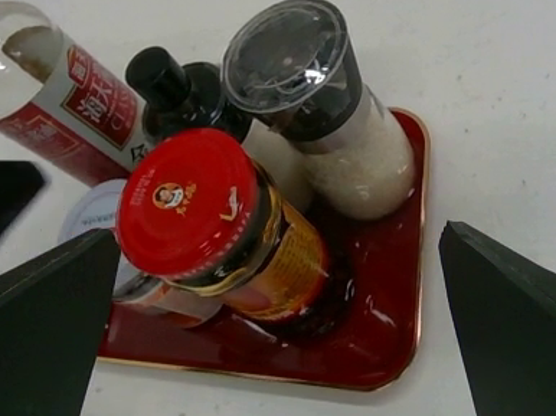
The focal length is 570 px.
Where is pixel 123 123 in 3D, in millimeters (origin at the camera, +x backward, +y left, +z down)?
(-324, 88, -49)

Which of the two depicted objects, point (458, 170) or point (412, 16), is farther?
point (412, 16)

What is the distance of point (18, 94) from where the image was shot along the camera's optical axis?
10.91 inches

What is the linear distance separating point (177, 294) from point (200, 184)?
0.11 metres

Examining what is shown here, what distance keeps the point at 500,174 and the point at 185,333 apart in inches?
8.50

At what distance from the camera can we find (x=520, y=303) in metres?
0.10

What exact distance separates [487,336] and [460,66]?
0.28 meters

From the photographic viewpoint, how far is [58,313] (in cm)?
11.6

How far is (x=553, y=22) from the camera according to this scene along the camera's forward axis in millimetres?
341

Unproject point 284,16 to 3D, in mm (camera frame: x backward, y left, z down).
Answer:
(-253, -3, -87)

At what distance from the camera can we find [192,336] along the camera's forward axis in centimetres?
36.5

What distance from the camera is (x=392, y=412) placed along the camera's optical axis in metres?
0.30

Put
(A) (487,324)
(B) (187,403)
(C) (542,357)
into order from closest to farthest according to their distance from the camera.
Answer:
(C) (542,357), (A) (487,324), (B) (187,403)

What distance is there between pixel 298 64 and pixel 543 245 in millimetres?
163

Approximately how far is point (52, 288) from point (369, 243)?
0.24 m

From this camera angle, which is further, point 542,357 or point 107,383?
point 107,383

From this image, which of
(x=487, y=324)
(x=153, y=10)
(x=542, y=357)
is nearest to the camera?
(x=542, y=357)

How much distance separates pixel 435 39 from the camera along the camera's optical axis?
0.38m

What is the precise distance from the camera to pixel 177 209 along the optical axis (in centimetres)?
23.0

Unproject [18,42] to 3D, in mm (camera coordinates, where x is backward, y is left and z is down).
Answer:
(-274, 127, -81)

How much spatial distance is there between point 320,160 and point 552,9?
0.19m

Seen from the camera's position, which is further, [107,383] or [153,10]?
[153,10]

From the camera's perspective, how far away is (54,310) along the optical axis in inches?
4.49
